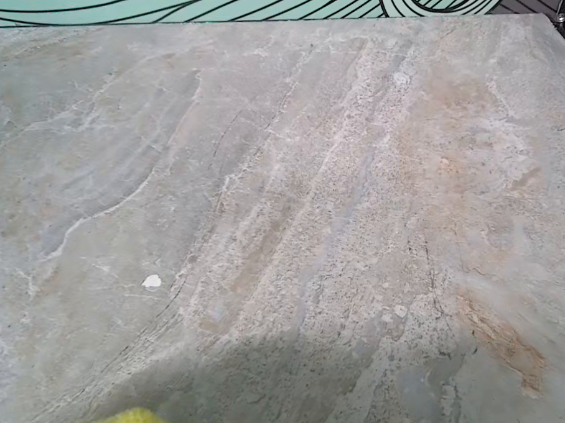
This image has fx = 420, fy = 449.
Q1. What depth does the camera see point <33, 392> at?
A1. roughly 191 mm

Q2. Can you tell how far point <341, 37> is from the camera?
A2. roughly 366 mm

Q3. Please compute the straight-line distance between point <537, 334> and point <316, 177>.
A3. roughly 145 mm

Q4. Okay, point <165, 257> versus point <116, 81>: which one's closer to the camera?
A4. point <165, 257>

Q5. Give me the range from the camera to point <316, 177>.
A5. roughly 256 mm

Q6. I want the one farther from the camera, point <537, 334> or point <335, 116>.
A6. point <335, 116>

